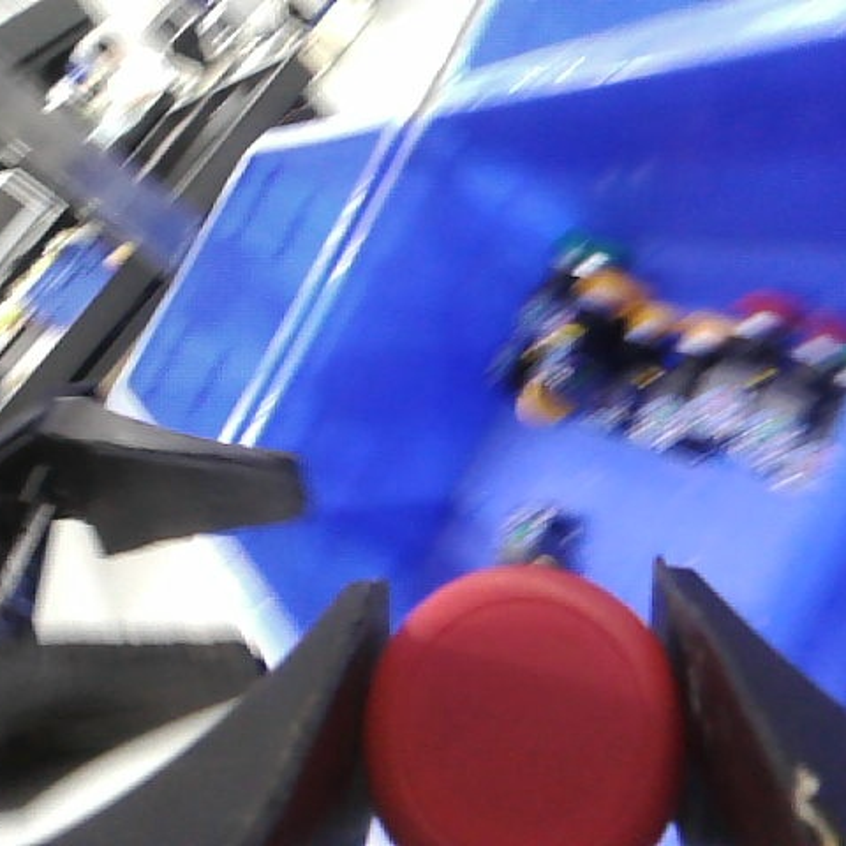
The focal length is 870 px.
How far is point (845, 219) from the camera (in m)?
0.430
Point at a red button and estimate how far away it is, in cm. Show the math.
Position in the image: (522, 727)
Edge pixels: (369, 705), (677, 705)
Apparent span = 677 − 369 = 308 px
Real span ≈ 3.4 cm
Distance = focal length × real span ÷ apparent span = 870 × 3.4 ÷ 308 = 9.6 cm
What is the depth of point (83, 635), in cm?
21.8
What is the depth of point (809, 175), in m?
0.407
